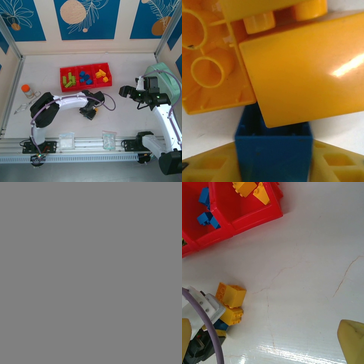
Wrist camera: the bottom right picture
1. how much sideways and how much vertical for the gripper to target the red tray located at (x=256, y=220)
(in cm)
1.6 left, 3.4 up
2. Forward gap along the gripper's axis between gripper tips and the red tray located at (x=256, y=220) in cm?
23.4
